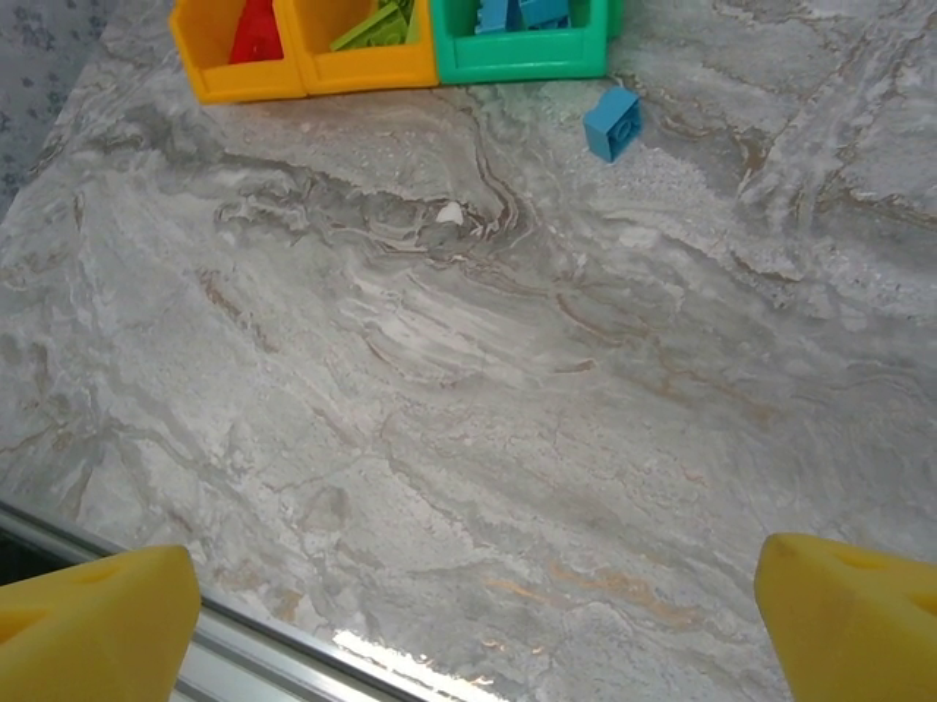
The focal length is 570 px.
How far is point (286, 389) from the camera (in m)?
0.409
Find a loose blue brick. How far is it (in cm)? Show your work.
Pixel: (612, 122)
Edges: (590, 147), (637, 96)
Size in pixels = sqrt((637 - 590)^2 + (147 - 96)^2) = 69 px
True size: about 4.1 cm
Distance from the camera = focal length * true size / size in pixels = 570 * 4.1 / 69 = 33.9 cm
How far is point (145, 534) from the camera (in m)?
0.410
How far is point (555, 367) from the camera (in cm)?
34.7
